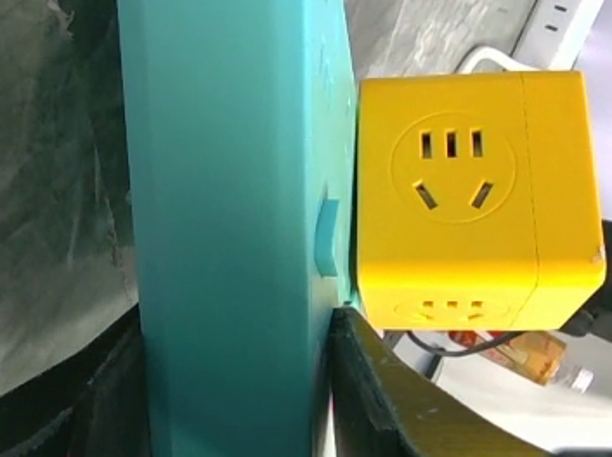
- Imagine walking toward the camera from a point far beyond both objects along its line of sight. Which would you reach second, the yellow cube socket or the teal block located at (240, 94)?
1) the yellow cube socket
2) the teal block
- 2
- Scanning the photo from top to bottom, which of the yellow cube socket or the teal block located at (240, 94) would you reach last?
1) the teal block
2) the yellow cube socket
- 2
- Which way does the yellow cube socket travel if it's shoved outward, away from the photo's middle, right or left?
1) right
2) left
- 1
- If the arm on the image's left takes whichever of the two is further left, which does it take, the teal block located at (240, 94) or the yellow cube socket?
1) the teal block
2) the yellow cube socket
- 1
- Suppose the image is mirrored top-to-bottom; is the yellow cube socket then positioned higher in it than the teal block located at (240, 94)?
1) yes
2) no
- 1
